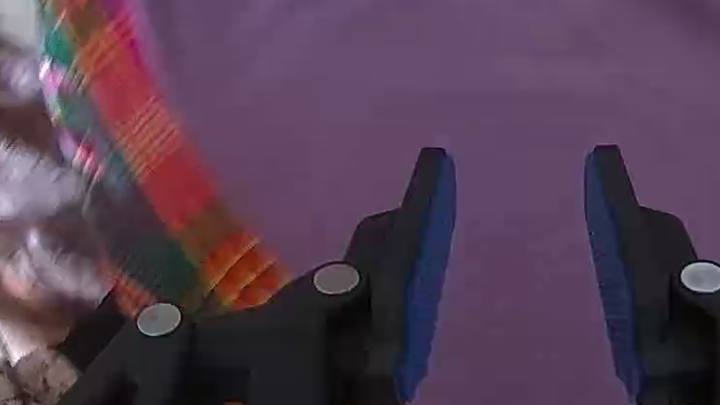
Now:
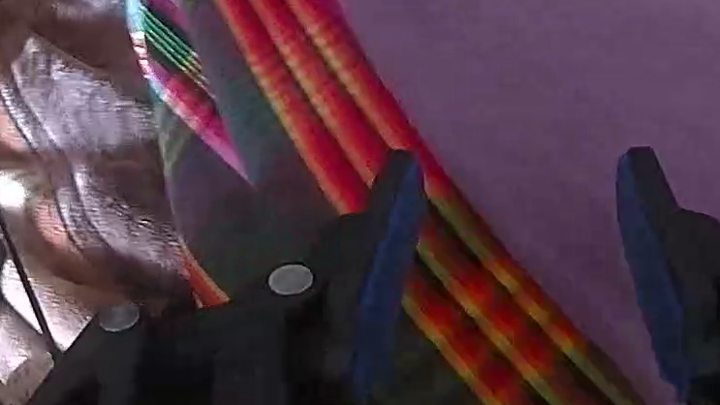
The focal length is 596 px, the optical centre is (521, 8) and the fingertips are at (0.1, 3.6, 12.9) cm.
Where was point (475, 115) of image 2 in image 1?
[254, 168]
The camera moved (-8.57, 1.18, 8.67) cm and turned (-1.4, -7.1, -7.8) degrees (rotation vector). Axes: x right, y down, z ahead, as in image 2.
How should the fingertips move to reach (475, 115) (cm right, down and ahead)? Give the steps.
In image 1: (254, 168)
Lens distortion: too large to triangulate
Depth by eye ≈ 14.7 cm
Right of the camera = (x - centre x) * depth / focal length = (475 - 521) * 14.7 / 596 = -1.1 cm
Down from the camera = (y - centre y) * depth / focal length = (115 - 8) * 14.7 / 596 = 2.6 cm
Offset = (right, down, depth) - fingertips = (-1.1, 2.6, 14.7) - (0.1, 3.6, 12.9) = (-1.2, -1.0, 1.8) cm
Between the fingers? no
